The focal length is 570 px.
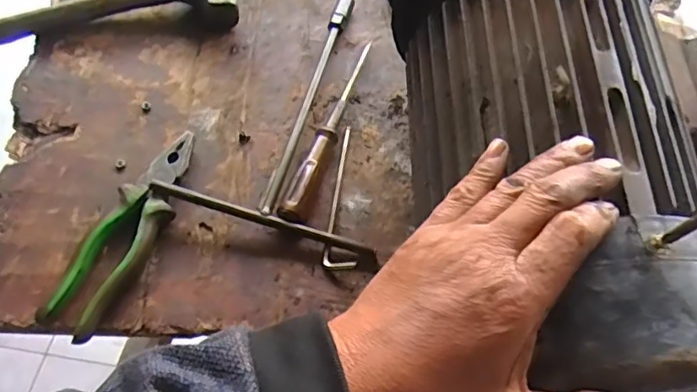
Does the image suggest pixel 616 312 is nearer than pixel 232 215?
Yes

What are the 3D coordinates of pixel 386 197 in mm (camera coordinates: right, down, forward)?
(35, 1, 521)

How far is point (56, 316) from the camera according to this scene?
438 mm

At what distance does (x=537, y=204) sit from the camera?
27.6cm

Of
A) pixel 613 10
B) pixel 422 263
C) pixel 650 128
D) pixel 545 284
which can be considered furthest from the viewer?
pixel 613 10

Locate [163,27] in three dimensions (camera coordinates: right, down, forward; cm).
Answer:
(-19.9, -18.1, 61.3)

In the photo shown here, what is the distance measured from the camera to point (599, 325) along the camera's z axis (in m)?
0.273

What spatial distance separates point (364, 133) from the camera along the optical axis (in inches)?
21.98

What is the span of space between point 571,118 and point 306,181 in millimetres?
235

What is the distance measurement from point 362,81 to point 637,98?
30.1cm

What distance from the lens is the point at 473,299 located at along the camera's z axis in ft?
0.838

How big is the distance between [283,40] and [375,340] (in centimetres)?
42.9

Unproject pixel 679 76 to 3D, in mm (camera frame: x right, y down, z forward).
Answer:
(234, -84, 403)

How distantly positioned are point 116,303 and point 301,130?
0.730 feet

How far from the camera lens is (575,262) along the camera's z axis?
258 mm

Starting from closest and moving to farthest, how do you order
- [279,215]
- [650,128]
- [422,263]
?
[422,263] < [650,128] < [279,215]

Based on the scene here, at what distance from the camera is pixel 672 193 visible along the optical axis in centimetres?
31.9

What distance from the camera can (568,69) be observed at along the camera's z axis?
0.347 metres

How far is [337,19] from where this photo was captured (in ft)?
1.999

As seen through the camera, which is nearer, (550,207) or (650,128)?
(550,207)

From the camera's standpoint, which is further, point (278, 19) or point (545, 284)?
point (278, 19)

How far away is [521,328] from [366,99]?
0.369 meters

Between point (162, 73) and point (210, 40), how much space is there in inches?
2.59
